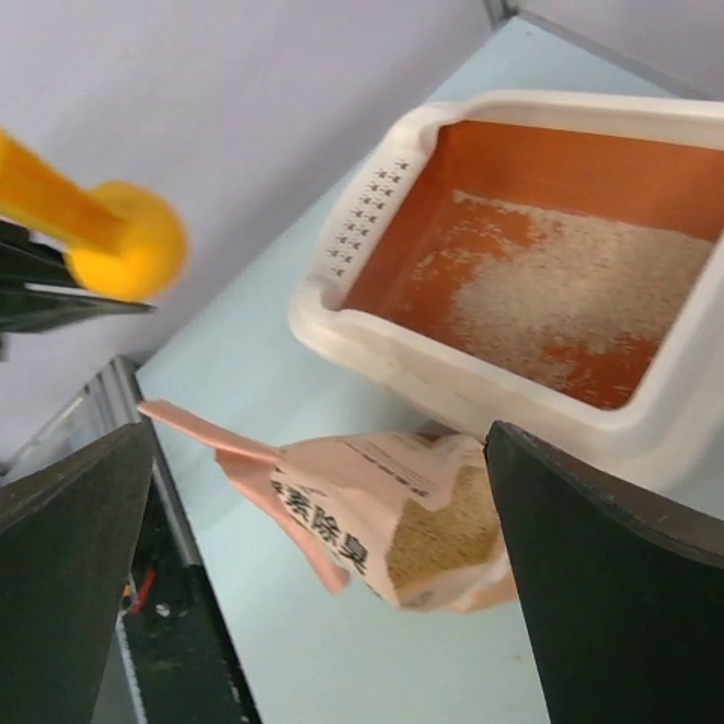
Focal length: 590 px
Seen from the wrist camera, the yellow scoop near (x=124, y=237) is offset from the fingertips by 9.1 centimetres left.
From the fingertips, the distance to the pink-beige bag near (x=392, y=509) comes to 18.8 centimetres.
The range from the camera to the yellow scoop near (x=124, y=237) is 27.4 centimetres.
